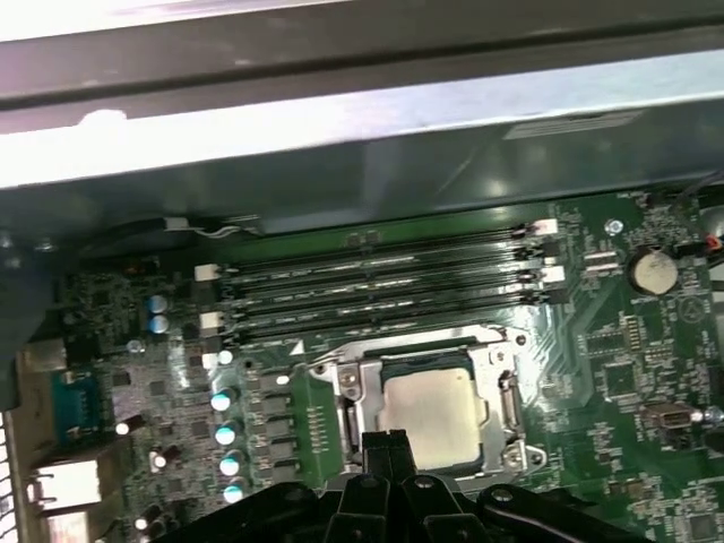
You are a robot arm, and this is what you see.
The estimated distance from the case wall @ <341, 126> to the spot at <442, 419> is 7in.
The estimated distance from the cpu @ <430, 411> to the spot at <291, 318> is 3in.
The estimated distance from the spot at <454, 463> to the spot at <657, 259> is 5in.
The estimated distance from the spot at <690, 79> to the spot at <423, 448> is 7in.
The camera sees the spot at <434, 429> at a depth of 8in.
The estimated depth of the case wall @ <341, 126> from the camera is 2in.
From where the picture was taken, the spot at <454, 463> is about 8in away.
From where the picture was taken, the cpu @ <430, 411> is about 8in away.
